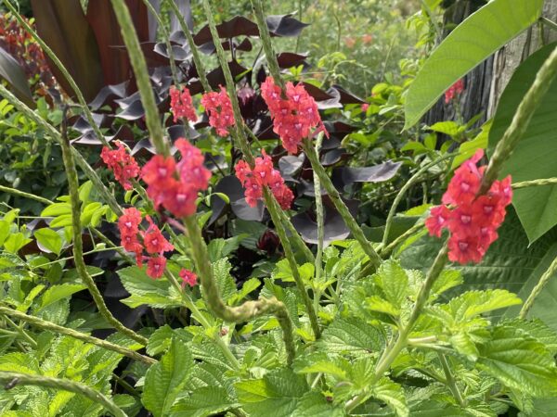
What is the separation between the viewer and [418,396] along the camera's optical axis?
66 centimetres

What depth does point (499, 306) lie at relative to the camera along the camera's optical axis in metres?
0.51

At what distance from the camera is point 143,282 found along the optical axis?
0.83m

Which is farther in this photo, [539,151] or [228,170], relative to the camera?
[228,170]

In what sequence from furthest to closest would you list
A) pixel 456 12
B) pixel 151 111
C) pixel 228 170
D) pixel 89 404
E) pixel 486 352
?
pixel 456 12, pixel 228 170, pixel 89 404, pixel 486 352, pixel 151 111

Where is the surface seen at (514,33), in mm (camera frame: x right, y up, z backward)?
(457, 339, -1034)

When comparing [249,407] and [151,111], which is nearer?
[151,111]

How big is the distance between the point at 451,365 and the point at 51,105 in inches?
96.5

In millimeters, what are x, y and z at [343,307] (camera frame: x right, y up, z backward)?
(86, -129, -699)

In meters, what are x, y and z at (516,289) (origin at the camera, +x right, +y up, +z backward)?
(0.53, -0.18, -1.19)

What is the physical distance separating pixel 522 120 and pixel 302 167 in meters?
1.10

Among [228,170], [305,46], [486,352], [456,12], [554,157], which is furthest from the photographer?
[305,46]

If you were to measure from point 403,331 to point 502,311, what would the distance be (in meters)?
0.70

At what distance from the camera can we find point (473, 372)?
0.62m

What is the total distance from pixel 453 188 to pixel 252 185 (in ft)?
1.20

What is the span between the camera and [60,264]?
3.54ft

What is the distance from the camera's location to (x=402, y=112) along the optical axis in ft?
6.35

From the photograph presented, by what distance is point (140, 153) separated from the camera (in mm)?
1407

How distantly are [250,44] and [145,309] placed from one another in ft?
3.15

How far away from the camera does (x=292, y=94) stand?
605mm

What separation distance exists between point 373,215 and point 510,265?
56cm

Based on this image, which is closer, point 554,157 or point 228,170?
point 554,157

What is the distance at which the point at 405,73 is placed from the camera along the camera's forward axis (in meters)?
2.17
